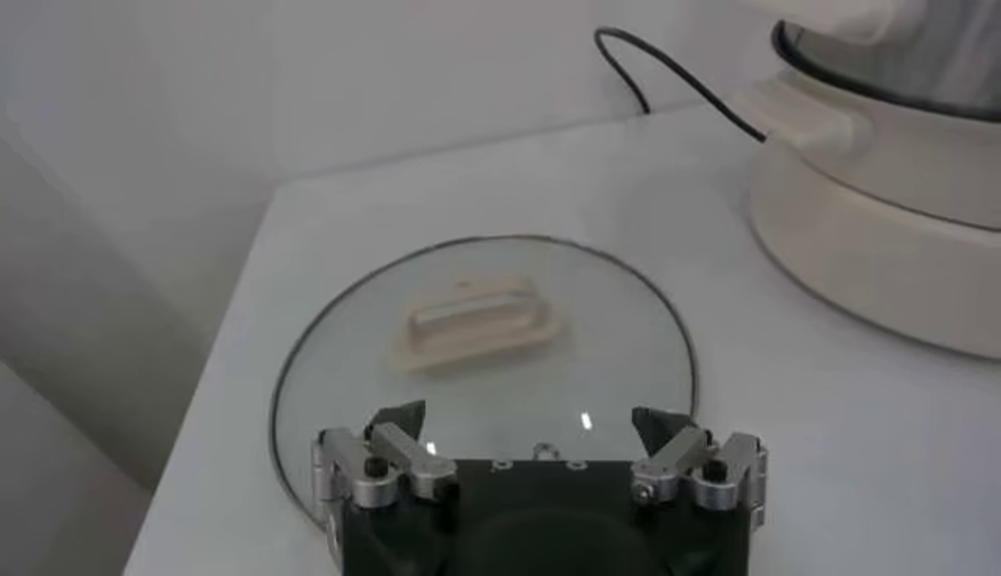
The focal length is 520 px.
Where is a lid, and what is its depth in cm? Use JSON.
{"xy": [512, 329], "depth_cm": 32.2}
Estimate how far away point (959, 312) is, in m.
0.291
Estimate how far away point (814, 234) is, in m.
0.341
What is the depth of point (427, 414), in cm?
31.8
